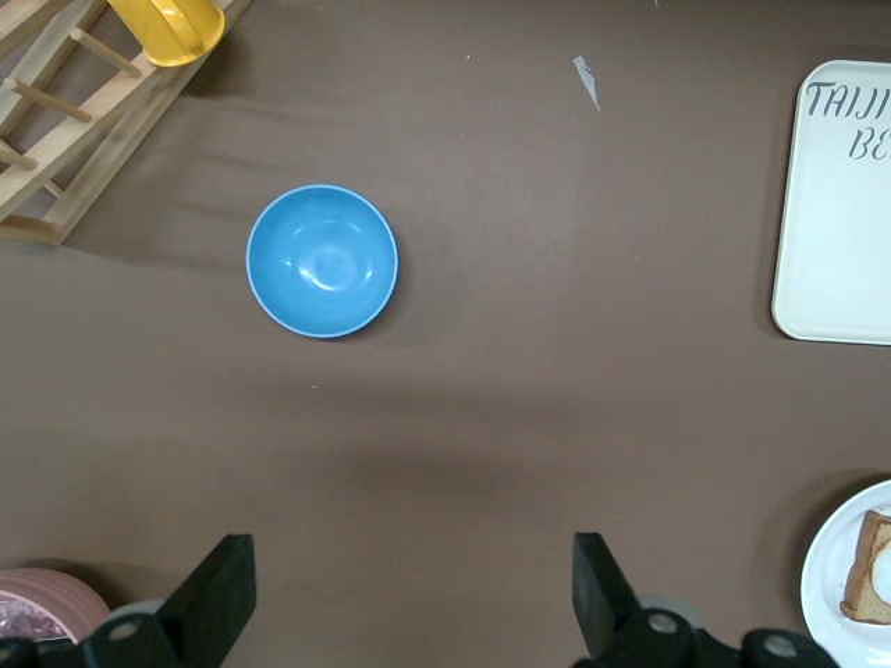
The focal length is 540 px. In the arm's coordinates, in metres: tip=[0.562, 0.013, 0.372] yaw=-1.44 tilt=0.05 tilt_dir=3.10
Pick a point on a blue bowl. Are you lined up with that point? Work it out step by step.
Blue bowl: pixel (323, 260)
Where the gripper would land: (443, 352)
Gap right in the picture ≈ -0.111 m
Gap up in the picture ≈ 0.092 m
Picture right, in the arm's axes = (cos(yaw), sin(yaw)) = (cos(-1.44), sin(-1.44)) = (0.130, -0.991)
Picture up, in the arm's axes = (-sin(yaw), cos(yaw)) = (0.991, 0.130)
Move = gap right * picture right + gap up * picture up = -0.111 * (0.130, -0.991) + 0.092 * (0.991, 0.130) = (0.077, 0.122) m
Target = tip + move = (0.562, 0.013) + (0.077, 0.122) = (0.639, 0.135) m
Length of the move = sqrt(0.077^2 + 0.122^2) = 0.144 m
Lined up (within 0.02 m)? 0.144 >= 0.02, so no
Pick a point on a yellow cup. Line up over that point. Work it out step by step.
Yellow cup: pixel (177, 31)
Where the gripper would land: (443, 352)
Gap right in the picture ≈ -0.195 m
Gap up in the picture ≈ 0.267 m
Picture right, in the arm's axes = (cos(yaw), sin(yaw)) = (cos(-1.44), sin(-1.44)) = (0.130, -0.991)
Picture up, in the arm's axes = (-sin(yaw), cos(yaw)) = (0.991, 0.130)
Move = gap right * picture right + gap up * picture up = -0.195 * (0.130, -0.991) + 0.267 * (0.991, 0.130) = (0.239, 0.228) m
Target = tip + move = (0.562, 0.013) + (0.239, 0.228) = (0.801, 0.241) m
Length of the move = sqrt(0.239^2 + 0.228^2) = 0.330 m
Lined up before the move (within 0.02 m)? 0.330 >= 0.02, so no
